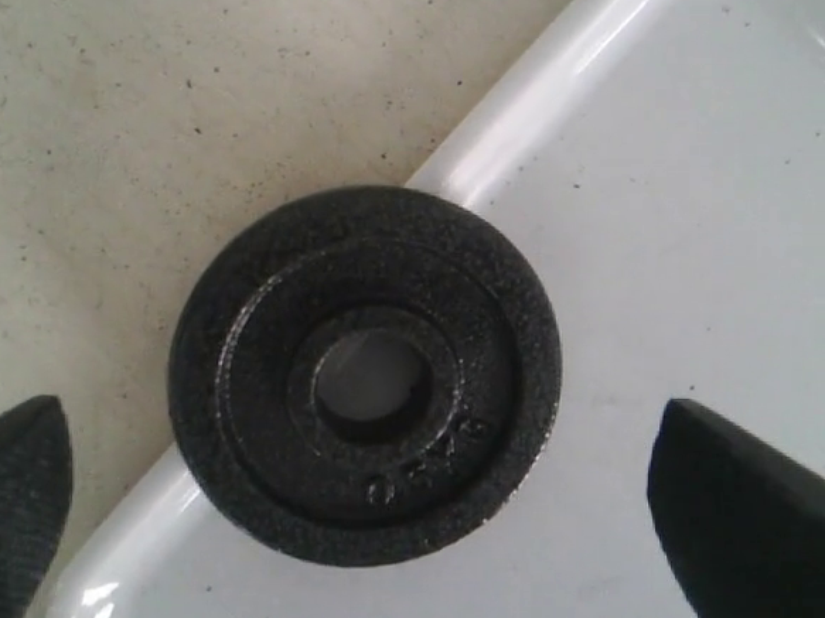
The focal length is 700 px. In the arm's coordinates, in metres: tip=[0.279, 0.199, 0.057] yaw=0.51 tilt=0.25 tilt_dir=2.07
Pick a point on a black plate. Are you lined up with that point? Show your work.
Black plate: at (365, 376)
Spot straight below the gripper: (362, 366)
Offset right in the image ≈ 0.001 m
Offset up in the image ≈ -0.003 m
Image right, in the arm's axes = (cos(yaw), sin(yaw)) = (cos(0.51), sin(0.51)) = (0.873, 0.488)
Image up, in the arm's axes = (-sin(yaw), cos(yaw)) = (-0.488, 0.873)
Move = offset right · image right + offset up · image up = 0.001 · (0.873, 0.488) + (-0.003) · (-0.488, 0.873) = (0.002, -0.002) m
New position = tip + move = (0.279, 0.199) + (0.002, -0.002) = (0.281, 0.197) m
Length of the move = √(0.002² + (-0.002)²) = 0.003 m
Lined up (within 0.02 m)? 0.003 < 0.02, so yes
